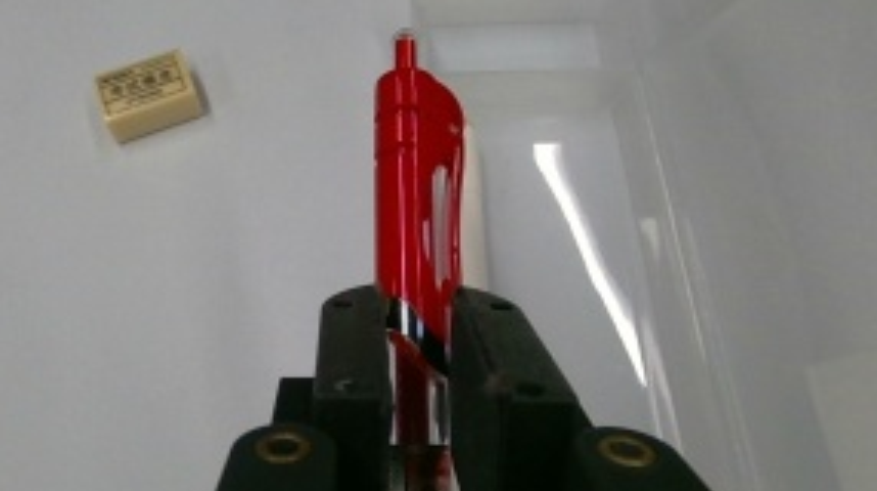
Operator: If x increases rightward in the image, is the image x of the red plastic click pen at (418, 112) minus the image x of the pale yellow eraser at (148, 96) positive or negative?
Robot: Positive.
Operator: Leaving out the nearer of the red plastic click pen at (418, 112) and the pale yellow eraser at (148, 96) to the camera, is the red plastic click pen at (418, 112) the one left?
Robot: No.
Operator: If depth is the z coordinate along the optical axis, pointing away from the lens, is the depth of the red plastic click pen at (418, 112) higher than that of the pale yellow eraser at (148, 96)?
Robot: No.
Operator: If the pale yellow eraser at (148, 96) tows the red plastic click pen at (418, 112) behind it, which way is the pair heading in the image, right or left?
Robot: Left.
